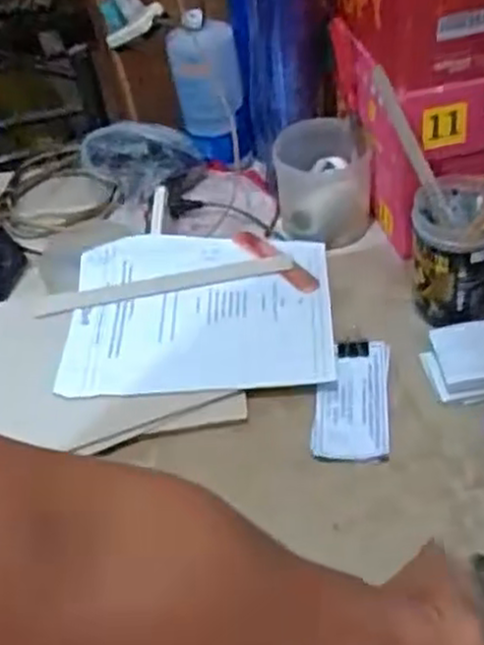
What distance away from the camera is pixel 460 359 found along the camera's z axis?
0.72m

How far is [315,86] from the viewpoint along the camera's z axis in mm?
959

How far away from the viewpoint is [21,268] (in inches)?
37.18

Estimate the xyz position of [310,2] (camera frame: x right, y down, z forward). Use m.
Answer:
(0.079, -0.372, 0.848)

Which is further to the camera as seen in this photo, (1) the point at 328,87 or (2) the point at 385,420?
(1) the point at 328,87

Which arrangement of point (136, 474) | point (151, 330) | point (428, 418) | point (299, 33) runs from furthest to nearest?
point (299, 33)
point (151, 330)
point (428, 418)
point (136, 474)

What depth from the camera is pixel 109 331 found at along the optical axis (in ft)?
2.70

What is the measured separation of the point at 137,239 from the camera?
0.88 metres

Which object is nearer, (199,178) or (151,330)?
(151,330)

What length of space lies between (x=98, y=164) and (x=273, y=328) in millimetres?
347

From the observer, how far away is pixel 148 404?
753 millimetres

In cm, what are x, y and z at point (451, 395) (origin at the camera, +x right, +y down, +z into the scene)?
(20.0, 7.0, 71.4)

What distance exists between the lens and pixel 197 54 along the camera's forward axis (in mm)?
895

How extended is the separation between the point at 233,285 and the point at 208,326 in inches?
2.24

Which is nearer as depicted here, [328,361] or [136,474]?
[136,474]

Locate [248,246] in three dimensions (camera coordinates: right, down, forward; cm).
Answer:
(0.8, -8.9, 86.8)

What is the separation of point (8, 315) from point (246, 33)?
45.1 cm

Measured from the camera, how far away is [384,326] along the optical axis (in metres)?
0.78

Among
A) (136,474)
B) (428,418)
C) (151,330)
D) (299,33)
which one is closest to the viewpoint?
(136,474)

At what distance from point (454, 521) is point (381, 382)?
15.4 centimetres

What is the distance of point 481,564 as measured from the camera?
610mm

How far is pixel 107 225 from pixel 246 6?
31.5cm

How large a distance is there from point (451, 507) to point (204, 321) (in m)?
0.32
